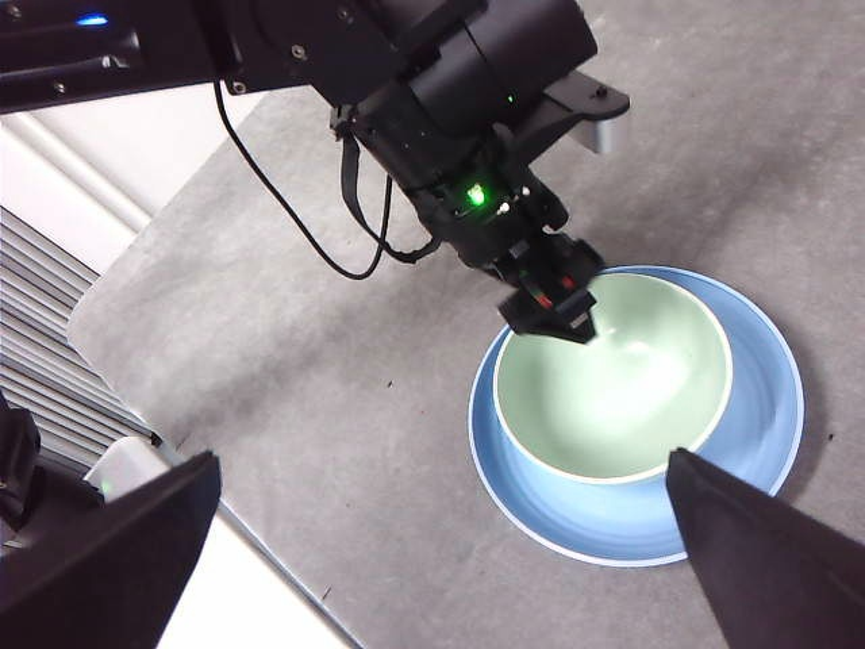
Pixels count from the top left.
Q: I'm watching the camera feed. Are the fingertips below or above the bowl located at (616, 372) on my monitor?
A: below
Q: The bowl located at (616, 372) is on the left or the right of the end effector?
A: right
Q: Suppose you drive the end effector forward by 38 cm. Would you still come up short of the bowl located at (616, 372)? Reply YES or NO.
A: NO
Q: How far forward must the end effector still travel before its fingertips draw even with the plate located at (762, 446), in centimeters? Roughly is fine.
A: 19 cm
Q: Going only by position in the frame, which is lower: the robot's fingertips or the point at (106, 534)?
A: the point at (106, 534)
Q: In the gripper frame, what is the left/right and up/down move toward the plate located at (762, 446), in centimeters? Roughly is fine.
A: 18 cm right / 12 cm down
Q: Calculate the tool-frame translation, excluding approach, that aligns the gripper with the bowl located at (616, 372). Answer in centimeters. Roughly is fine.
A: 12 cm right / 11 cm down
